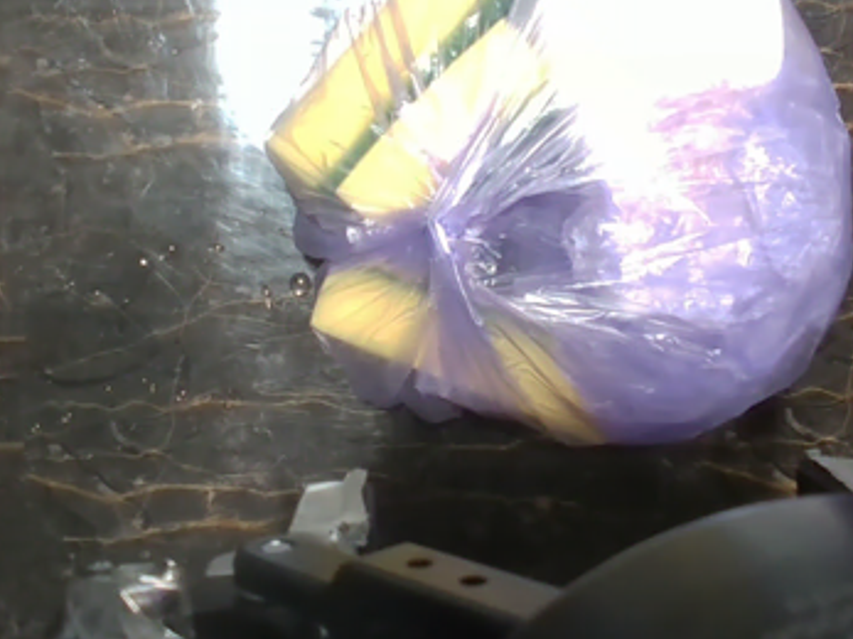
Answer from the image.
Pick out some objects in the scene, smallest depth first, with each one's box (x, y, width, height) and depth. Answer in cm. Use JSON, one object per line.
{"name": "yellow sponge", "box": [487, 320, 118, 125], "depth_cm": 32.2}
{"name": "yellow sponge", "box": [337, 20, 204, 199], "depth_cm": 32.2}
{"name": "yellow sponge", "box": [310, 265, 123, 104], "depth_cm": 33.4}

